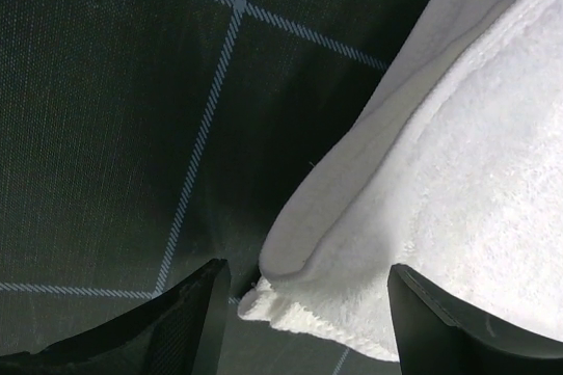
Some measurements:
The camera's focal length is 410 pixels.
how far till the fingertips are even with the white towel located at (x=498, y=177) 0.038 metres
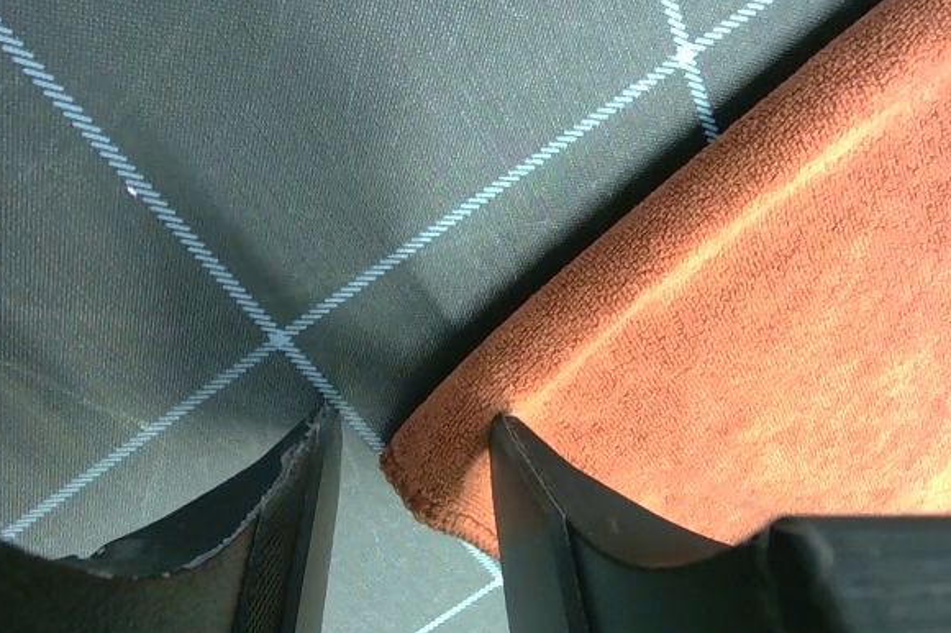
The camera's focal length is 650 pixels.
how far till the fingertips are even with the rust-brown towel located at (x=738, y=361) 0.022 metres
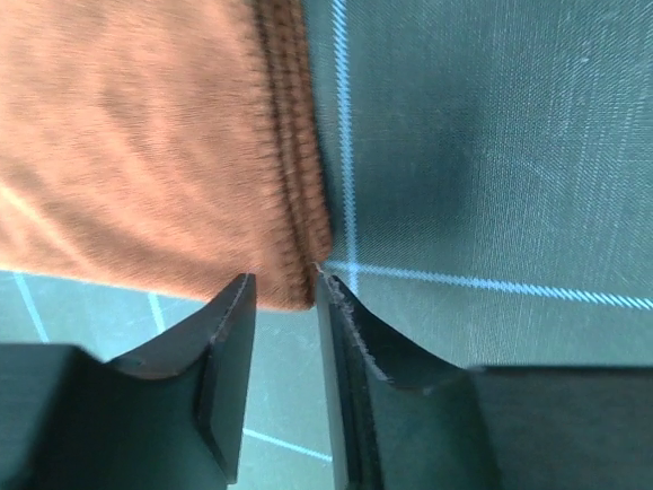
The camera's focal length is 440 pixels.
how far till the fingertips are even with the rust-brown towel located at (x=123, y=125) 0.048 metres
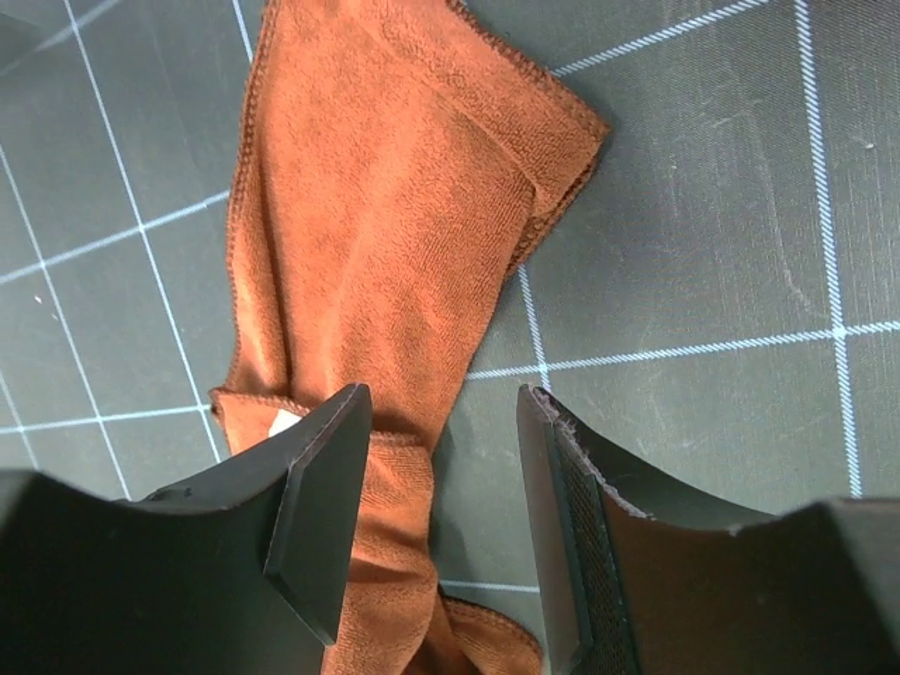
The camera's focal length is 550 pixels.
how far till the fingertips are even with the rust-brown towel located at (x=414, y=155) 0.108 metres
